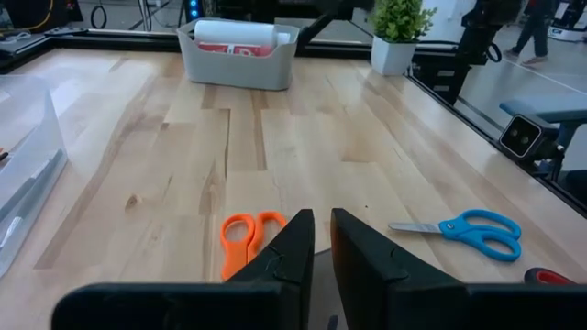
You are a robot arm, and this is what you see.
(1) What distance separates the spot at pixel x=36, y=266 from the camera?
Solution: Estimated at 0.209 m.
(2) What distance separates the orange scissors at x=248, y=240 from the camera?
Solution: Estimated at 0.238 m.
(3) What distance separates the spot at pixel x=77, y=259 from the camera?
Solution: Estimated at 0.215 m.
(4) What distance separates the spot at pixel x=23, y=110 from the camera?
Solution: Estimated at 0.378 m.
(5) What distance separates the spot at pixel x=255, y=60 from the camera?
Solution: Estimated at 0.483 m.
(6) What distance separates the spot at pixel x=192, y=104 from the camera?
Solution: Estimated at 0.448 m.
